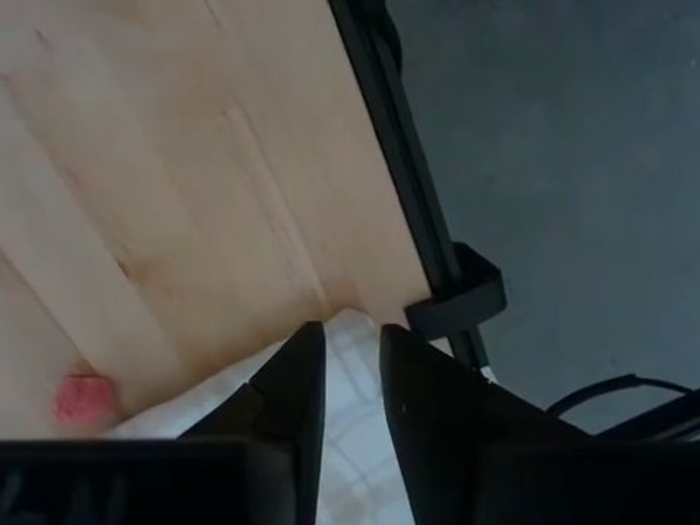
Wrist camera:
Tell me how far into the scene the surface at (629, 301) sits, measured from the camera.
1.46 m
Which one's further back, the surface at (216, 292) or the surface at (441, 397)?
the surface at (216, 292)
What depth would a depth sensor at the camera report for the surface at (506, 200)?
1.24 m
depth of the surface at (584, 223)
1.32 m
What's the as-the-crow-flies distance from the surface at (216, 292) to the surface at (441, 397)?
0.21 m
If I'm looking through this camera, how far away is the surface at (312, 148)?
0.25 m
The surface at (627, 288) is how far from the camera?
1.44 m
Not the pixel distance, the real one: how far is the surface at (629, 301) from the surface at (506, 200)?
0.55 m
